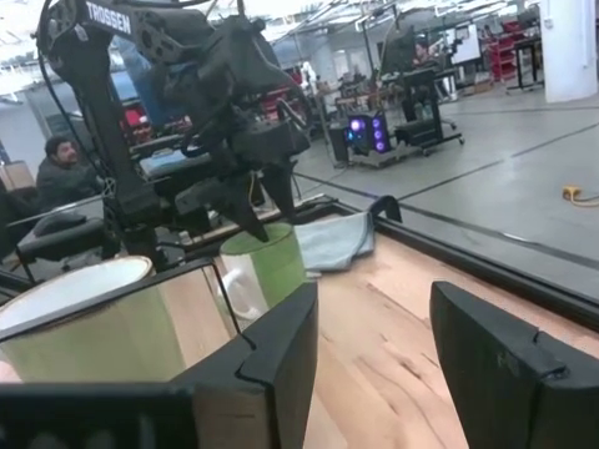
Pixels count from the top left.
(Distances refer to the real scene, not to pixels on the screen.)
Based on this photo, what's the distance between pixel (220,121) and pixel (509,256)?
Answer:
~209.3 cm
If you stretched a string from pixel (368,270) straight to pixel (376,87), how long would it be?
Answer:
~450.7 cm
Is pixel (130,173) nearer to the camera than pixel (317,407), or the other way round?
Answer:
pixel (317,407)
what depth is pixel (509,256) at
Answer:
~211.7 cm
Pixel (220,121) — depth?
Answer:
~45.3 cm
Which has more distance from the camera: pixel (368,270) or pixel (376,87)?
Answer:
pixel (376,87)
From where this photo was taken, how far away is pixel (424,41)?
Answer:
~457.5 cm
